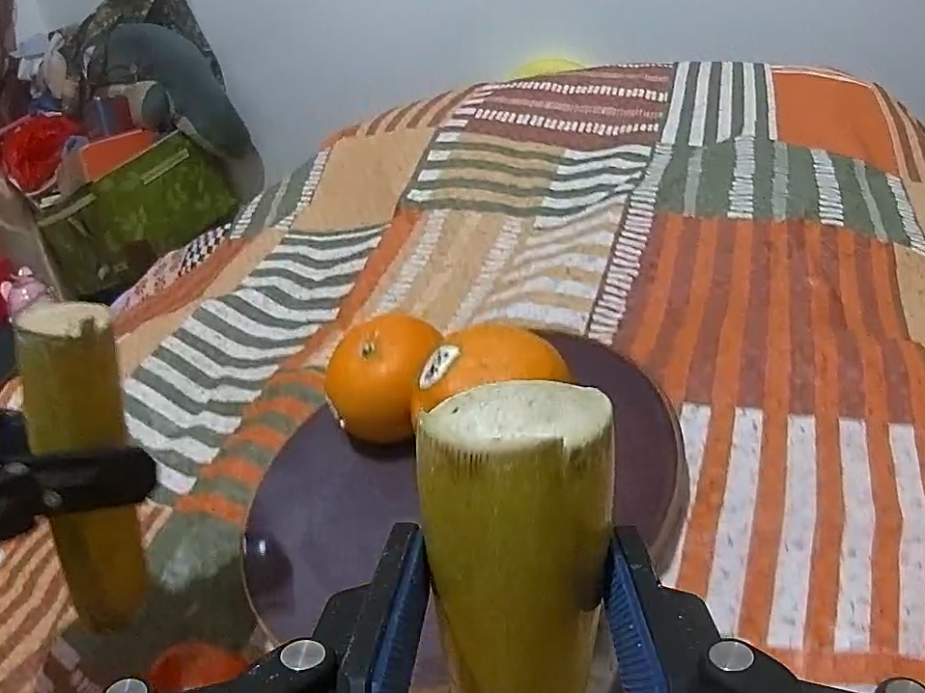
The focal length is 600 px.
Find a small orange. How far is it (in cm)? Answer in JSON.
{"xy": [374, 367], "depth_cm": 26.6}
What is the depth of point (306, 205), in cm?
53.5
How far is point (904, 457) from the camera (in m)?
0.211
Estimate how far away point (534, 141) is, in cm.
49.9
